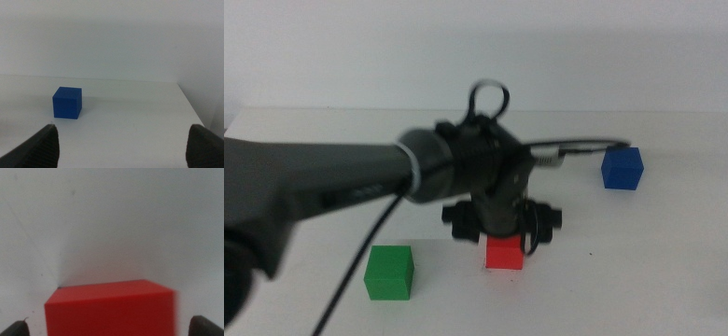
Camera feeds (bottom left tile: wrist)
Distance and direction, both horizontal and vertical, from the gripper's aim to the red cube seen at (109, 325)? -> left 1mm, then up 10mm
